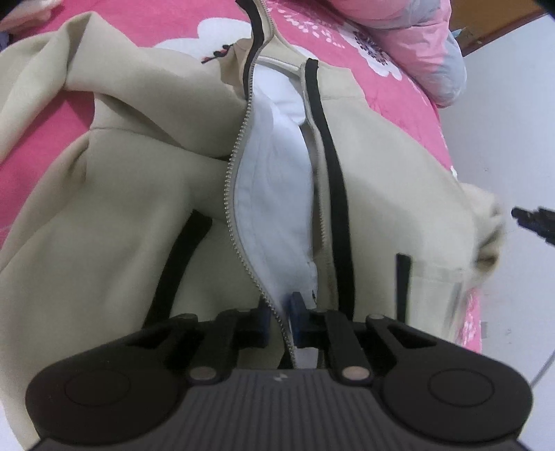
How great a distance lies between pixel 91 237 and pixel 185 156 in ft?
0.292

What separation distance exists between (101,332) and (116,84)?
0.578ft

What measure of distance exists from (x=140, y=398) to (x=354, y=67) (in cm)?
56.7

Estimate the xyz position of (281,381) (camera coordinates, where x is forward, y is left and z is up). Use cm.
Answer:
(5.8, -0.1, -3.6)

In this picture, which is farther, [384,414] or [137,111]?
[137,111]

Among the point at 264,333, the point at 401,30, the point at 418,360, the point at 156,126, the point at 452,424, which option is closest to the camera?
the point at 452,424

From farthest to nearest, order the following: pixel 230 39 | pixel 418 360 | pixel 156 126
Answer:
pixel 230 39, pixel 156 126, pixel 418 360

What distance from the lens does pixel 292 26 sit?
0.353m

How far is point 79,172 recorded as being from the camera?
0.142 m

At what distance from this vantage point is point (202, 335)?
0.084m

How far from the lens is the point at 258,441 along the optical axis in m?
0.039

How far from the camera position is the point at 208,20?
247 mm

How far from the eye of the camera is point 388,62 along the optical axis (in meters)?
0.549

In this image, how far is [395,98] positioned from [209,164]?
0.527 meters

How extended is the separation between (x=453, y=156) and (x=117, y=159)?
4.769 feet

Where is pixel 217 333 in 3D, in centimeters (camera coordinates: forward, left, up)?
(8.1, 2.1, -3.2)

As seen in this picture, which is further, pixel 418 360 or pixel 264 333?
pixel 264 333

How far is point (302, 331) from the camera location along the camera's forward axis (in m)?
0.095

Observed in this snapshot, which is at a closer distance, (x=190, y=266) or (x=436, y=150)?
(x=190, y=266)

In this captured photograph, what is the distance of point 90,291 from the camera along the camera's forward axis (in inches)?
5.42

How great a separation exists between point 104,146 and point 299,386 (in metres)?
0.188

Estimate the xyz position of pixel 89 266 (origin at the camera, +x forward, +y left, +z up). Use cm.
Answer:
(14.0, 12.6, -1.9)

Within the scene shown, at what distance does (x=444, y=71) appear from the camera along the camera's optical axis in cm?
53.2
